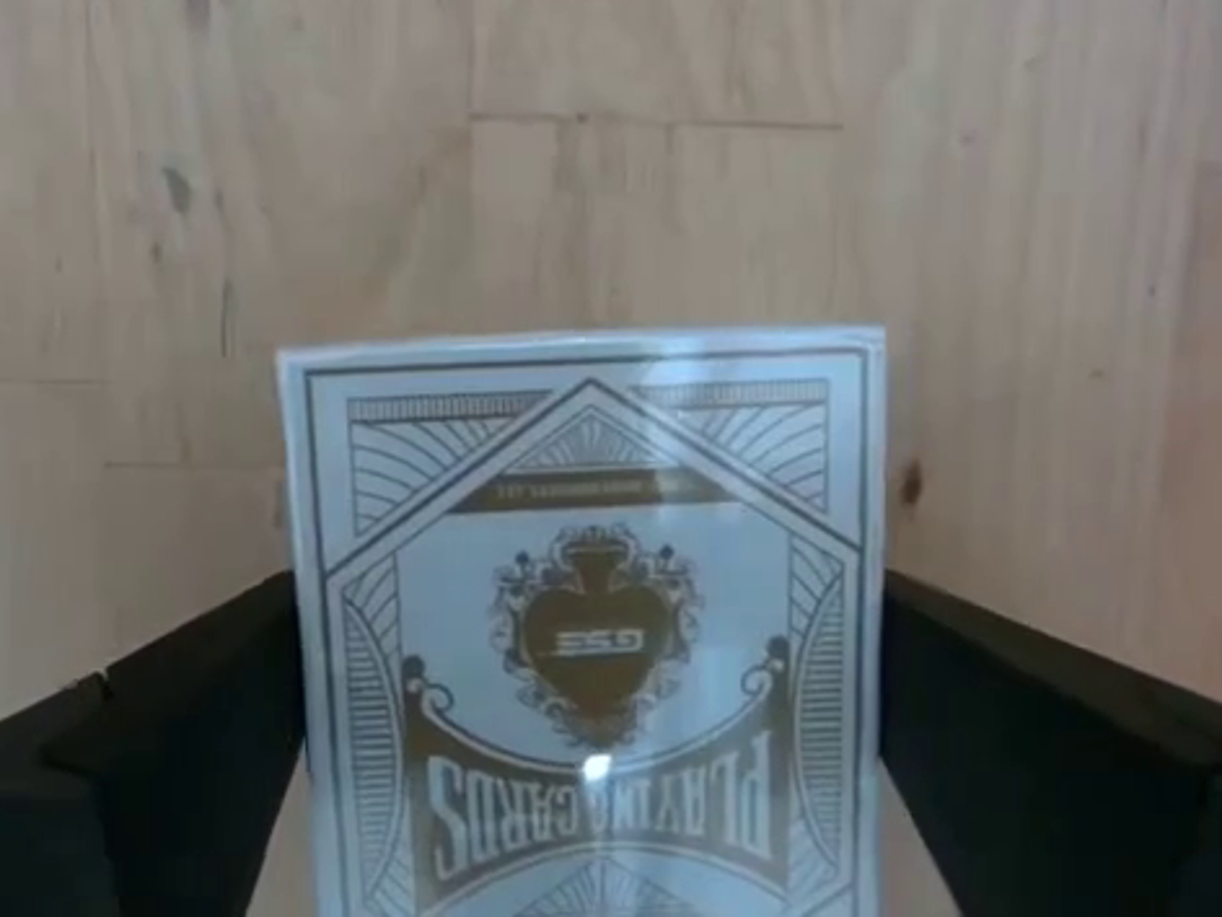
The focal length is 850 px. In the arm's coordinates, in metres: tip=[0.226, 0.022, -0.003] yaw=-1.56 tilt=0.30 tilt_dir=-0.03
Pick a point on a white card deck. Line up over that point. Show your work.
White card deck: pixel (588, 661)
Where the gripper would land: (577, 600)
Error right in the image: about -0.001 m
Error up in the image: about -0.003 m
Image right, in the arm's axes = (cos(yaw), sin(yaw)) = (cos(-1.56), sin(-1.56)) = (0.011, -1.000)
Image up, in the arm's axes = (-sin(yaw), cos(yaw)) = (1.000, 0.011)
Move = error right * image right + error up * image up = -0.001 * (0.011, -1.000) + (-0.003) * (1.000, 0.011) = (-0.003, 0.001) m
New position = tip + move = (0.226, 0.022) + (-0.003, 0.001) = (0.223, 0.023) m
Length of the move = sqrt((-0.003)^2 + 0.001^2) = 0.003 m
Lined up before moving (within 0.02 m)? 0.003 < 0.02, so yes
